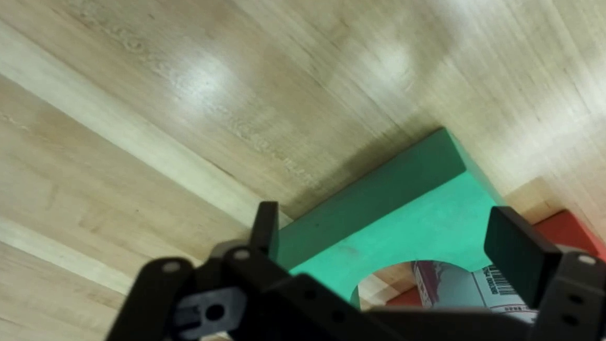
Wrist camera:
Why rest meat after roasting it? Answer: Resting lets the juices settle back through the meat so it stays moist when cut.
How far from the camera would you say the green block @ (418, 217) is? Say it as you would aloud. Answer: One hundred ninety-two millimetres
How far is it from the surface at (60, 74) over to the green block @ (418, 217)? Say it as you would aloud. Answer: One hundred eighty-eight millimetres
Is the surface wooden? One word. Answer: Yes
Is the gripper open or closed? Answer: The gripper is open, with its two fingers spread apart.
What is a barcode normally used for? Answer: A barcode is scanned to identify a product, such as at a shop checkout.
